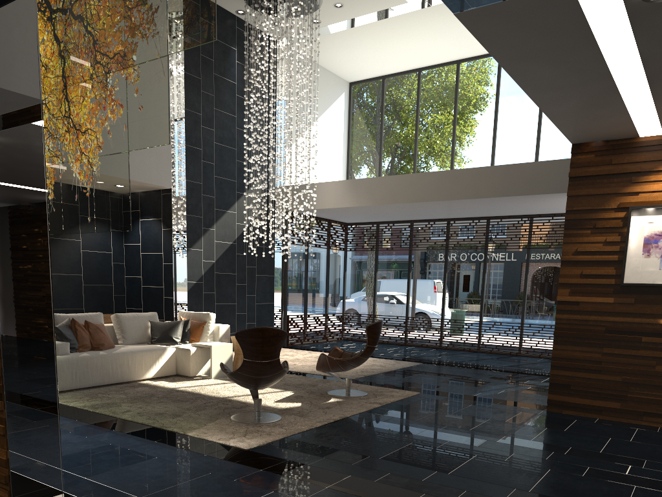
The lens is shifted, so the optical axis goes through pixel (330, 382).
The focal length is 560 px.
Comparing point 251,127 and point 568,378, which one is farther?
point 251,127

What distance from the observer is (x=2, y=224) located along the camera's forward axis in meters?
2.97

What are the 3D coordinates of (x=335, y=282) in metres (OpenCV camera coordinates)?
(0.12, -2.39, 13.35)

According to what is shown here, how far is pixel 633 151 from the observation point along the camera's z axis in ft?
17.8

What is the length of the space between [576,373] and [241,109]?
7731 mm

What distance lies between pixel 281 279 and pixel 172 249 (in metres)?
2.89

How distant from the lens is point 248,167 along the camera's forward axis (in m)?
10.5

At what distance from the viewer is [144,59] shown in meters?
3.88

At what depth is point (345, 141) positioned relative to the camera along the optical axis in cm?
1300

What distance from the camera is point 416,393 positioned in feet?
22.8

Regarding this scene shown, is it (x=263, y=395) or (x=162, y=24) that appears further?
(x=263, y=395)

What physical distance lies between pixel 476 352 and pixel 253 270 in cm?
499

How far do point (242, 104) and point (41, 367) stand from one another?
28.0 feet

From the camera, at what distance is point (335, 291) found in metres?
13.4

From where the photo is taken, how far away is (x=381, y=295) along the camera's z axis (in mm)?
13093

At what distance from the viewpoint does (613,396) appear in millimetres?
5784

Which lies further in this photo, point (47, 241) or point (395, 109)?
point (395, 109)

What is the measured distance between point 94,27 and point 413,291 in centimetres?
925

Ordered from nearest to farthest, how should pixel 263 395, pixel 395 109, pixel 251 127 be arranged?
1. pixel 263 395
2. pixel 251 127
3. pixel 395 109

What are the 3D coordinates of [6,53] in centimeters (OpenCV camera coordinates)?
(-168, -171, 289)

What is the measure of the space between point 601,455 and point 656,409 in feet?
4.99

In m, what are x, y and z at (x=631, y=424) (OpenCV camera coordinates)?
(3.05, 0.43, 5.65)

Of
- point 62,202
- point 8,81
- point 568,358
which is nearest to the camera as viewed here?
point 8,81
